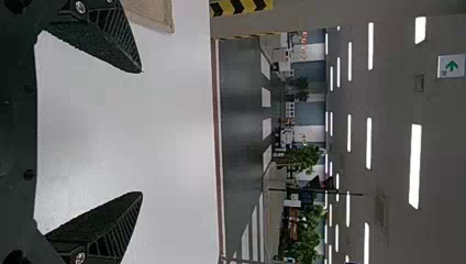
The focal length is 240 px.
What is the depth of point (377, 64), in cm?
531.6
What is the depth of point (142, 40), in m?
0.336
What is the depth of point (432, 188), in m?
3.126
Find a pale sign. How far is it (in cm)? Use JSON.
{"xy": [451, 62], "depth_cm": 244.2}
